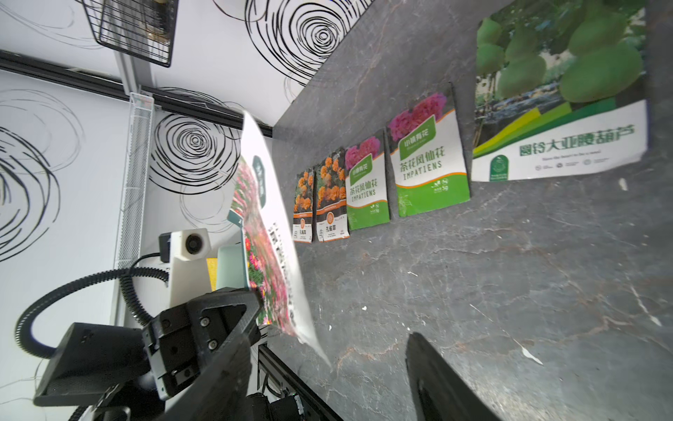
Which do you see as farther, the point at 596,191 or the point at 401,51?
the point at 401,51

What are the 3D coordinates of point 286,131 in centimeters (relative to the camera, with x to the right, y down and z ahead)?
(-14.0, -23.5, 76.0)

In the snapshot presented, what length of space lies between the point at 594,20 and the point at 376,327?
0.393 meters

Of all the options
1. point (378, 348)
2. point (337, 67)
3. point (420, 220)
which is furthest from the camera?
point (337, 67)

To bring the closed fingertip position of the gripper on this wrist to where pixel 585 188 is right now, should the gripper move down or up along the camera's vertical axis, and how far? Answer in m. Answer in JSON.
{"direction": "up", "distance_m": 0.067}

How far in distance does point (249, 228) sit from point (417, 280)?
23.3cm

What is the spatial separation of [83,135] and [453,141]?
89.7cm

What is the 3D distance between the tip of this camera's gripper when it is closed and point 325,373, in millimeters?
462

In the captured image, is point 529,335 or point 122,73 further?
point 122,73

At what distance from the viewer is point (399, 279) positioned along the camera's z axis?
0.342 meters

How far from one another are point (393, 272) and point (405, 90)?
0.846 ft

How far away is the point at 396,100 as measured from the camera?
0.373 meters

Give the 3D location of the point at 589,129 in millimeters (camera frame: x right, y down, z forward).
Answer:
(210, -61, 190)

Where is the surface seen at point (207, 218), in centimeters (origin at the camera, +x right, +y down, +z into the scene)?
(-40.6, 2.7, 78.2)

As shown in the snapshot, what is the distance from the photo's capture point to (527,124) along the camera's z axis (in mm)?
224

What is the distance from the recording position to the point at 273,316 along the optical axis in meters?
0.190

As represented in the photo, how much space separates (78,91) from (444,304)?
99.3cm

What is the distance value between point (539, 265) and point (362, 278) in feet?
0.804

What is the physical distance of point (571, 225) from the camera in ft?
0.648

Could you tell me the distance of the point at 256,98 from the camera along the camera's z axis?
2.578 feet

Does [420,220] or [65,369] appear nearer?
[65,369]

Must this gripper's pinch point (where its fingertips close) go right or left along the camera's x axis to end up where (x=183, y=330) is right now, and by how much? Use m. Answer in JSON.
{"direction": "left", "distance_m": 0.139}

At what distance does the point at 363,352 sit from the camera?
15.42 inches

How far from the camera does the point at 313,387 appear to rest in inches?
20.11

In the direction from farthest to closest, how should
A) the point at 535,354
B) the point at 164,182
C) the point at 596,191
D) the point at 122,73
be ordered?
the point at 164,182 → the point at 122,73 → the point at 535,354 → the point at 596,191

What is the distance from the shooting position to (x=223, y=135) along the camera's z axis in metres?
0.848

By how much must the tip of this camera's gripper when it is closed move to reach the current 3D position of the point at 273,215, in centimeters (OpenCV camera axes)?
(-3.2, -4.8, 3.8)
